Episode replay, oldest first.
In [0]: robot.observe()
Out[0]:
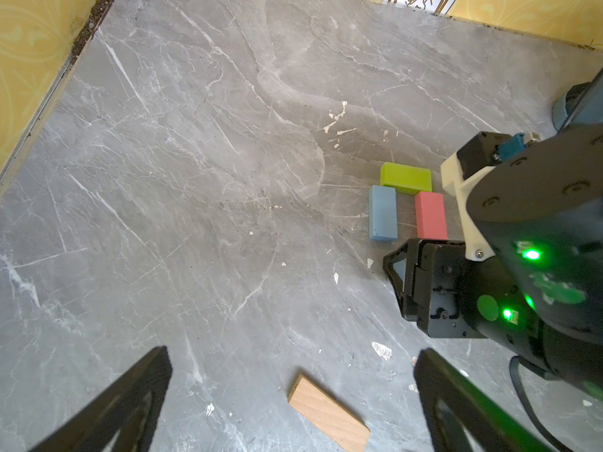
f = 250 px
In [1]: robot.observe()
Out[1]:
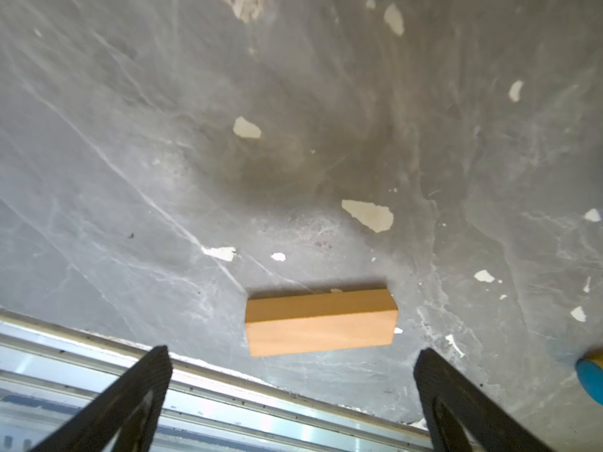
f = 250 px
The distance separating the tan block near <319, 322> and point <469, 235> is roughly 8.4 cm.
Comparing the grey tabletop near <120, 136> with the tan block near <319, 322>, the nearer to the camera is the grey tabletop.
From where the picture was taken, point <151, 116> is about 8.9 cm away.
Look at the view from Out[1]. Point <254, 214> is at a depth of 11.1 cm.
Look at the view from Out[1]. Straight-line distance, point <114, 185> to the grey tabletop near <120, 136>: 1.9 cm.
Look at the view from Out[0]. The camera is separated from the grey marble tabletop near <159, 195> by 28.6 cm.
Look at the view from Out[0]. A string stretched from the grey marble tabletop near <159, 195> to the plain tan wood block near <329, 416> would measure 27.7 cm.
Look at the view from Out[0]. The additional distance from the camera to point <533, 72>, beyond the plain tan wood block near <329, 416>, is 19.7 cm.
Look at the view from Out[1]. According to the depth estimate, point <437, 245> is 13.0 cm from the camera.
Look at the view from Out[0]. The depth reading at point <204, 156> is 30.8 cm.
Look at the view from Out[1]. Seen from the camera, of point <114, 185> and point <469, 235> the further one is point <469, 235>.
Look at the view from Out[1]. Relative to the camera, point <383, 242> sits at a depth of 12.6 cm.
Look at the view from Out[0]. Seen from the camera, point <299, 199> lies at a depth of 30.9 cm.
